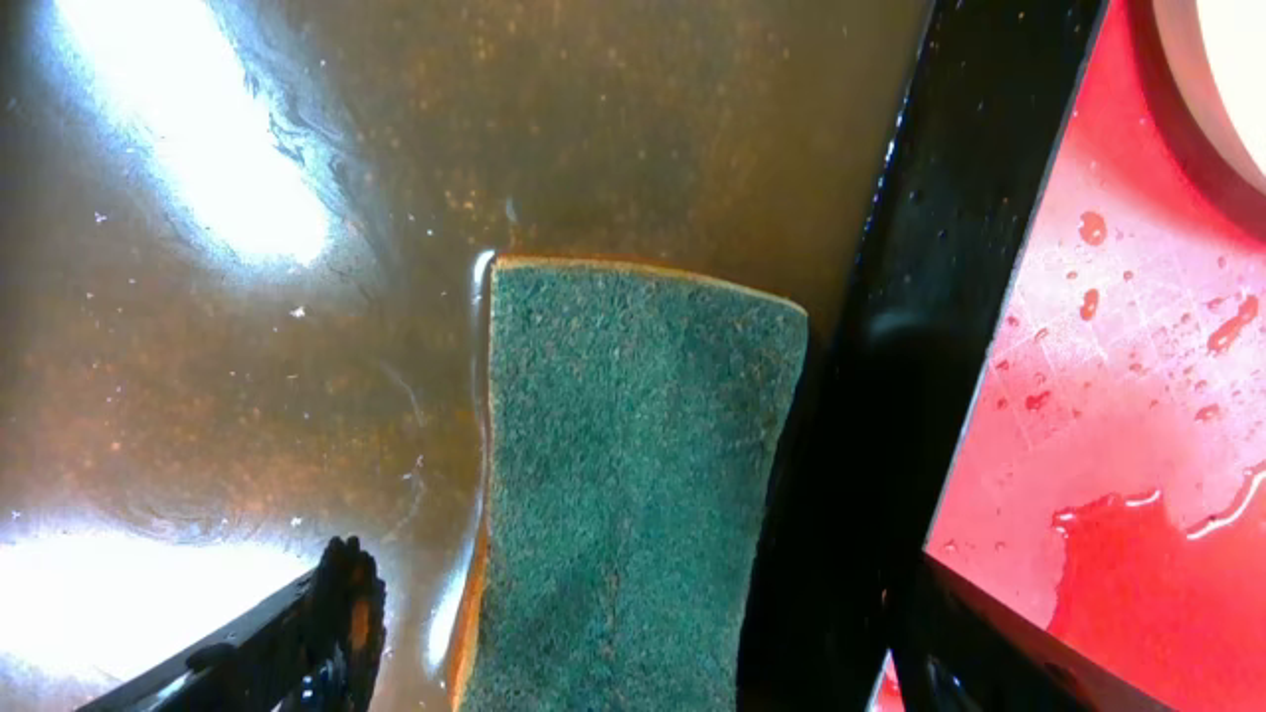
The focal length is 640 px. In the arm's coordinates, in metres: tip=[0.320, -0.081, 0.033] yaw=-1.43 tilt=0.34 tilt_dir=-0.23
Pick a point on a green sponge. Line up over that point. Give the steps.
Green sponge: pixel (633, 475)
Spot straight below the gripper: (621, 550)
Offset right in the picture: about 0.003 m
Offset up in the picture: about 0.013 m
Picture right, in the arm's axes = (cos(yaw), sin(yaw)) = (cos(-1.43), sin(-1.43)) = (0.140, -0.990)
Picture up, in the arm's axes = (-sin(yaw), cos(yaw)) = (0.990, 0.140)
Move = offset right * picture right + offset up * picture up = 0.003 * (0.140, -0.990) + 0.013 * (0.990, 0.140) = (0.013, -0.001) m
Target = tip + move = (0.320, -0.081) + (0.013, -0.001) = (0.333, -0.082) m
Distance to move = sqrt(0.013^2 + (-0.001)^2) = 0.013 m
Lined up already (within 0.02 m)? 0.013 < 0.02, so yes
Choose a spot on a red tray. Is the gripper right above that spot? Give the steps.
Red tray: pixel (1168, 398)
Spot straight below the gripper: (621, 550)
Offset right in the picture: about 0.136 m
Offset up in the picture: about 0.017 m
Picture right, in the arm's axes = (cos(yaw), sin(yaw)) = (cos(-1.43), sin(-1.43)) = (0.140, -0.990)
Picture up, in the arm's axes = (-sin(yaw), cos(yaw)) = (0.990, 0.140)
Move = offset right * picture right + offset up * picture up = 0.136 * (0.140, -0.990) + 0.017 * (0.990, 0.140) = (0.036, -0.132) m
Target = tip + move = (0.320, -0.081) + (0.036, -0.132) = (0.356, -0.213) m
Distance to move = sqrt(0.036^2 + (-0.132)^2) = 0.137 m
Lined up (within 0.02 m)? 0.137 >= 0.02, so no
